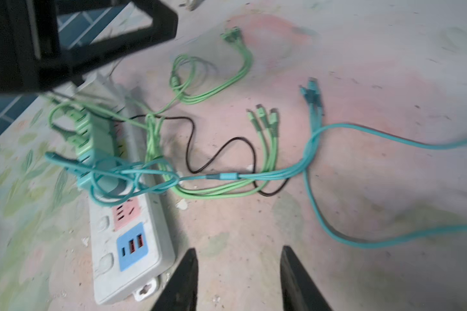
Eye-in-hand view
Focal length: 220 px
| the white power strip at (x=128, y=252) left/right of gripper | left |
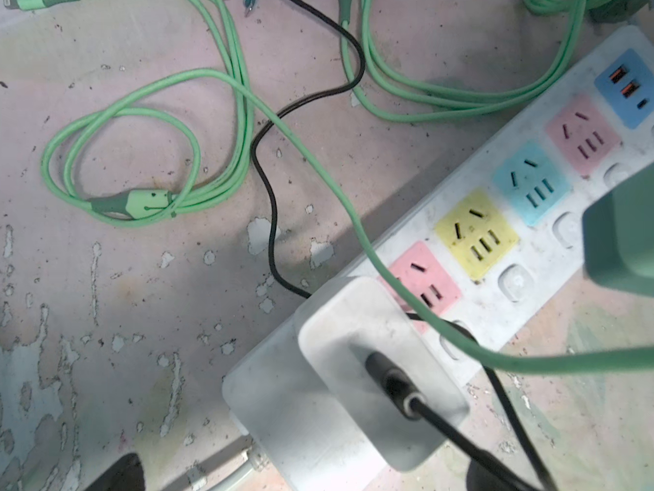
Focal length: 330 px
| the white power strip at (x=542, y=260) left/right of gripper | right |
